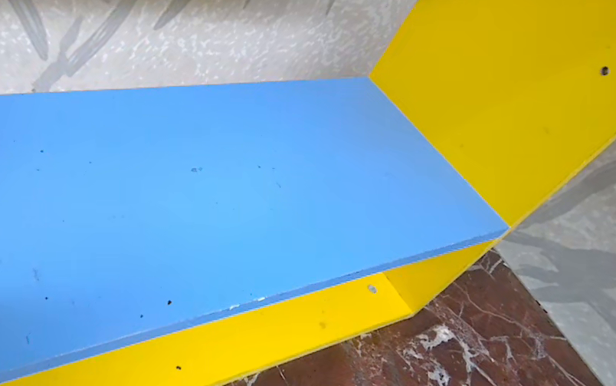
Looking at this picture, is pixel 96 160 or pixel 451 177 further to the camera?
pixel 451 177

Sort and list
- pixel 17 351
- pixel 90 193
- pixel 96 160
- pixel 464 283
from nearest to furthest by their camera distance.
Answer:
pixel 17 351, pixel 90 193, pixel 96 160, pixel 464 283

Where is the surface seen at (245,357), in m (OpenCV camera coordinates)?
(-0.056, 0.136, 0.456)

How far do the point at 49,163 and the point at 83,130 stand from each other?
44mm

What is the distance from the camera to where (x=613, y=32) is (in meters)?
0.463

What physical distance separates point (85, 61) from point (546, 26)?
44.5cm

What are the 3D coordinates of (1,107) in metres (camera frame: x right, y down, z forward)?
(-0.215, -0.059, 0.326)

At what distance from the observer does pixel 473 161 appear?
1.790ft

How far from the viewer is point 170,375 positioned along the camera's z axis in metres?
0.406

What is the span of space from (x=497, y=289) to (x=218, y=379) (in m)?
0.414

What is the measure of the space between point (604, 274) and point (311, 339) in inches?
16.99

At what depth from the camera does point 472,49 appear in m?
0.532

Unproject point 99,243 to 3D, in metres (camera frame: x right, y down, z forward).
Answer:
(-0.126, 0.029, 0.296)

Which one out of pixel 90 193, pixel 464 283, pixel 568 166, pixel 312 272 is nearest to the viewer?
pixel 90 193

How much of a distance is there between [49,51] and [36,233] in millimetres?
344

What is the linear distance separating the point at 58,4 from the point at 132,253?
347mm

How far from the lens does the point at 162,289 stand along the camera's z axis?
11.77 inches

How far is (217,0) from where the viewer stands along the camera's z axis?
0.626 m

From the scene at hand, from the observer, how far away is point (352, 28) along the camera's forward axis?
0.779 m

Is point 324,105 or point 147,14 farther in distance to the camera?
point 147,14

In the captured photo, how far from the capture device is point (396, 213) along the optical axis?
0.464m

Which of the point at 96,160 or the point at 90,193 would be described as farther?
the point at 96,160

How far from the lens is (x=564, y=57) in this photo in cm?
48.4
